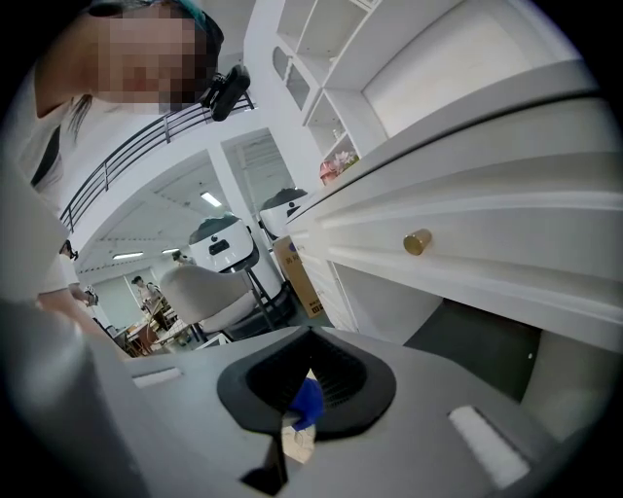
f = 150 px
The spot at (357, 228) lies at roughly 0.213 m from the camera.
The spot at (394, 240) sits 0.157 m from the camera.
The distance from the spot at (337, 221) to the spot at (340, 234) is 0.029 m.
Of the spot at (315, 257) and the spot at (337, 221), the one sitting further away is the spot at (315, 257).
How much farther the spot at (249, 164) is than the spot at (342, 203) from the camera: 2.721 m.
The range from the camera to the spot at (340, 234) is 0.274 m.
